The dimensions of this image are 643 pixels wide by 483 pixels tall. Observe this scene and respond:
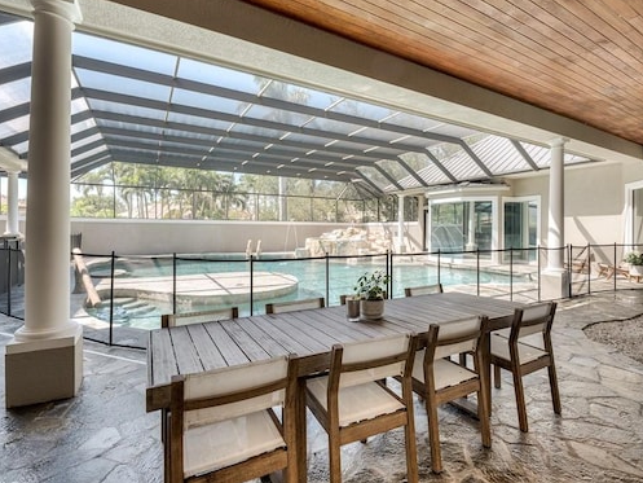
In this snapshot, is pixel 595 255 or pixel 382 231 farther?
pixel 382 231

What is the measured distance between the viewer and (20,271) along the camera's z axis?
7.65 metres

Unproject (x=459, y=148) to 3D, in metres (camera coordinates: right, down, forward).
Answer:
(4.36, -2.93, 10.83)

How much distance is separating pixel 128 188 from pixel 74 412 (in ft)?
49.3

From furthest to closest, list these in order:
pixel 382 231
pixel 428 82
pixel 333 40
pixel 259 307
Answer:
pixel 382 231 > pixel 259 307 > pixel 428 82 > pixel 333 40

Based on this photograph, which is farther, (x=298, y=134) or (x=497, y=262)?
(x=497, y=262)

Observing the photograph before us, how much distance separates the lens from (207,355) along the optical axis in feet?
6.39

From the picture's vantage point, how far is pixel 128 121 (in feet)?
27.6

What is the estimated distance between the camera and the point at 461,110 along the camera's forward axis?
4692mm

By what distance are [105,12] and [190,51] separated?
0.73 metres

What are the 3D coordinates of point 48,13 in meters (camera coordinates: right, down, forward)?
(-2.03, -1.71, 2.77)

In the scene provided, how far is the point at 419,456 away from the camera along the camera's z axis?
7.38 feet

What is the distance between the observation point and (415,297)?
11.2 feet

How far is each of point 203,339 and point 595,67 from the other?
515 centimetres

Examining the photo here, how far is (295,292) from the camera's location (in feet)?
32.0

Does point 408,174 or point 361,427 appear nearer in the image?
point 361,427

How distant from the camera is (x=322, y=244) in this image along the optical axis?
15930 mm

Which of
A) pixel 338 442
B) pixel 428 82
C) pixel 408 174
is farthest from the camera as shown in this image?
pixel 408 174

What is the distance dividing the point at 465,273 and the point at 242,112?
319 inches

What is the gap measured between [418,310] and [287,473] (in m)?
1.58

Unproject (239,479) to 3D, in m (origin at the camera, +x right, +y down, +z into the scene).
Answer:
(-0.34, 1.00, 1.58)

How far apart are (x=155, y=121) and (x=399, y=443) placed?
8.33 meters

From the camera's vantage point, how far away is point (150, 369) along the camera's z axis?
5.65 feet
